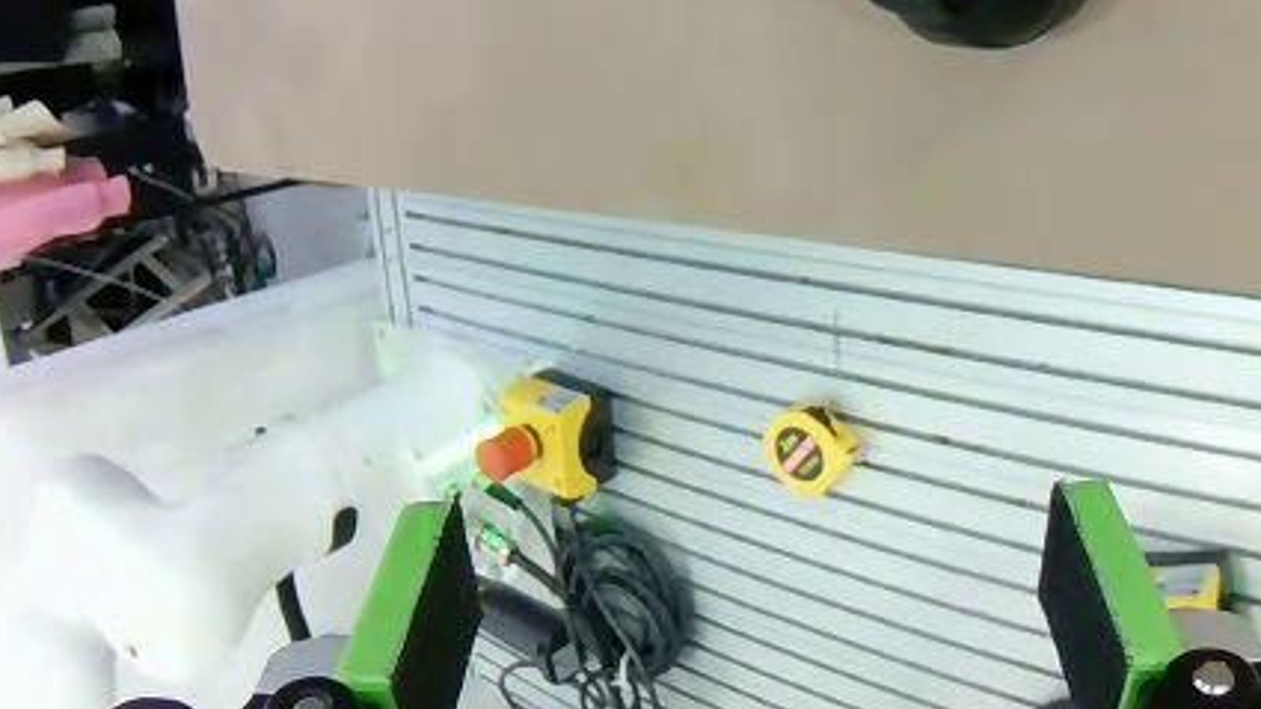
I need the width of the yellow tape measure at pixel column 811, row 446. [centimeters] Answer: 5.5
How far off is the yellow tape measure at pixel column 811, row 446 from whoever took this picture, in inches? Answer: 27.5
